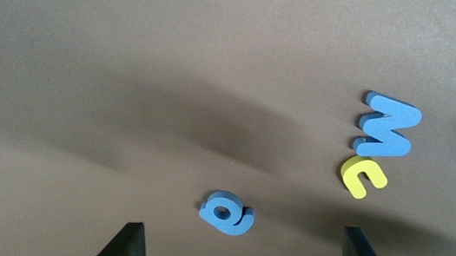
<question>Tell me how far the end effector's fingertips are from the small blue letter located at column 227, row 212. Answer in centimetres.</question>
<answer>6.0 cm.</answer>
